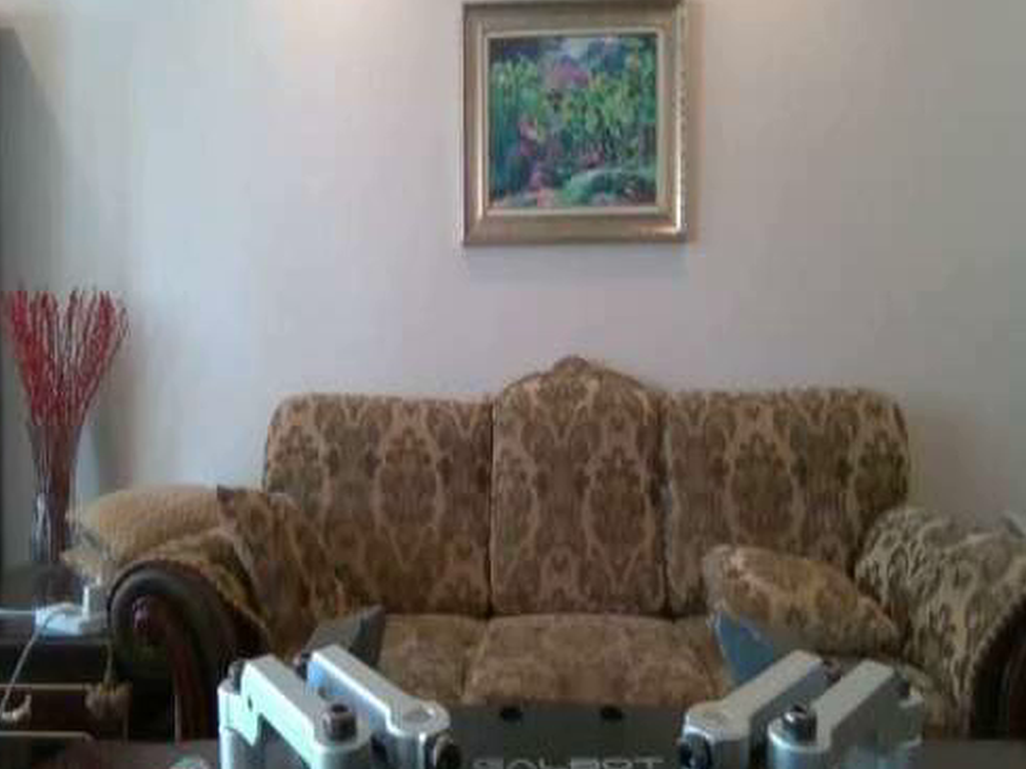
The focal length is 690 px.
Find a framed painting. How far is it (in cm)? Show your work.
Position in the image: (576, 81)
Opposite edges: (466, 120), (683, 120)
Apparent span = 683 − 466 = 217 px
Actual span ≈ 76.8 cm
Depth = focal length × actual span ÷ apparent span = 690 × 76.8 ÷ 217 = 244.2 cm
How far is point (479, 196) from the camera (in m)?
2.456
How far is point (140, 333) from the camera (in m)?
2.527
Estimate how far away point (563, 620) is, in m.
1.924
